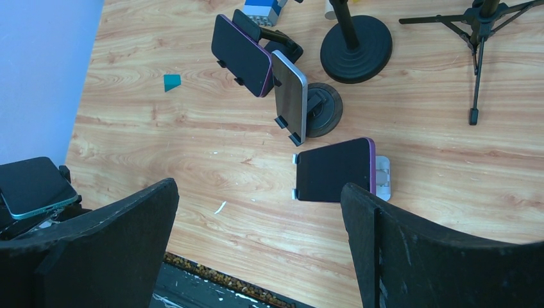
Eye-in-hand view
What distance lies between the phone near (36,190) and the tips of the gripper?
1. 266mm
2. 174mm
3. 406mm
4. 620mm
3. 406mm
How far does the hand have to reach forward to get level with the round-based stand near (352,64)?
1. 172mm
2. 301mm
2. 301mm
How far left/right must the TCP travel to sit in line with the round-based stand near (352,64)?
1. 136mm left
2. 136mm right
2. 136mm right
